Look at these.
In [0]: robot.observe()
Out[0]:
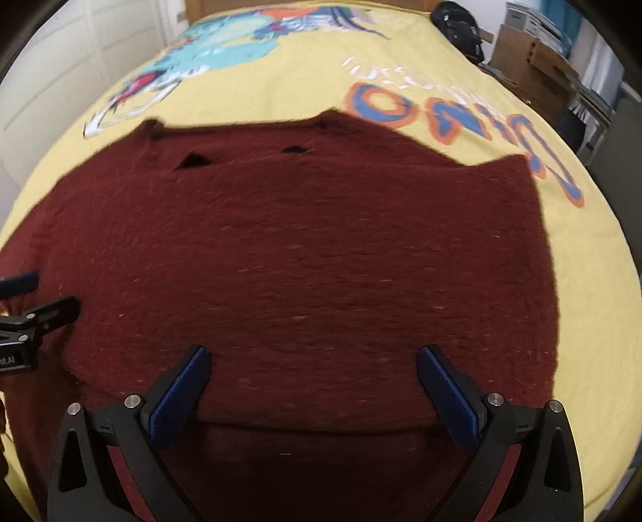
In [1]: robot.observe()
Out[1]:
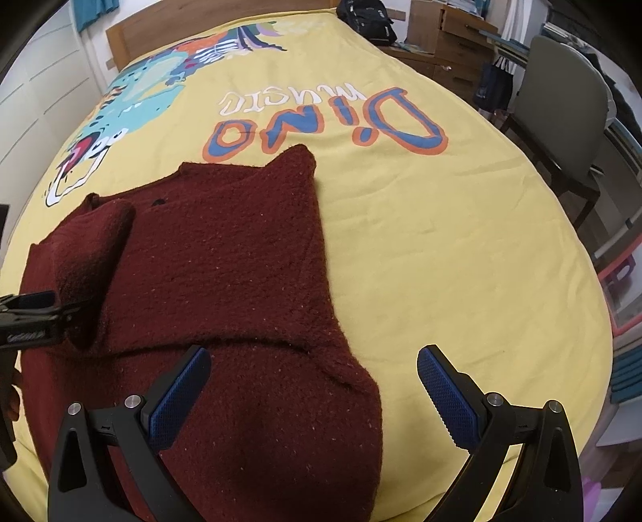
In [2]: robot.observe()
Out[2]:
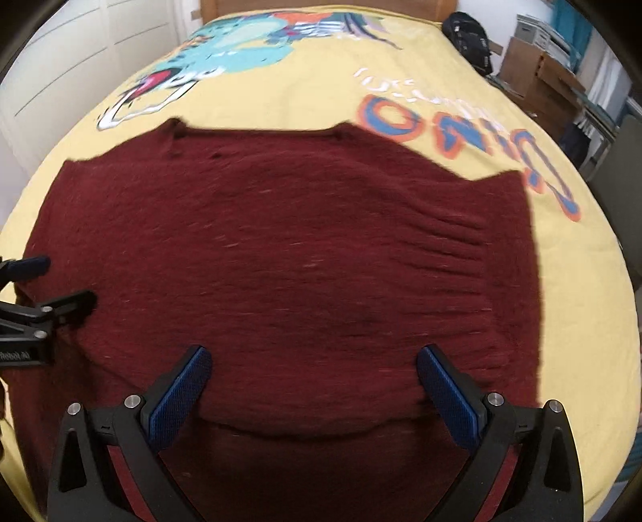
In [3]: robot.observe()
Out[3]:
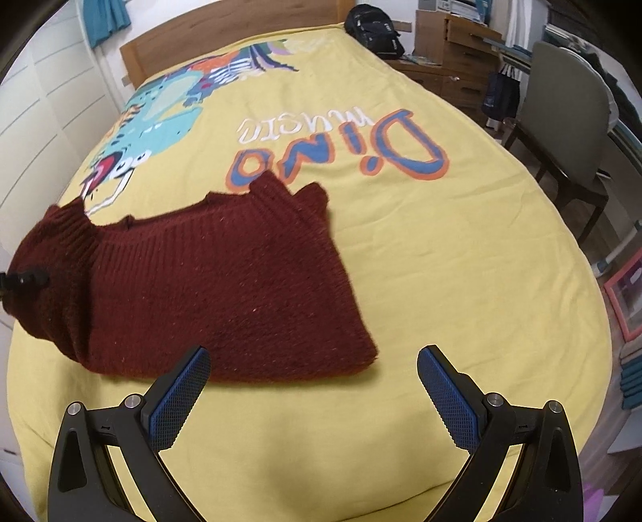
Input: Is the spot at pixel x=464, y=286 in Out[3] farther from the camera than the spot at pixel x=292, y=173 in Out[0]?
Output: yes
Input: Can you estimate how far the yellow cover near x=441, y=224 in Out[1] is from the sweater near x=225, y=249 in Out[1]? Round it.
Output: 8 in
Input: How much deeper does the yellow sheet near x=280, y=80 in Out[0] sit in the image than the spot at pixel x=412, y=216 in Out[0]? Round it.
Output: 5 in
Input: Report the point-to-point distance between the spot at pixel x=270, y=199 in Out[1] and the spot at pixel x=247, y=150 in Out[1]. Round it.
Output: 5 in
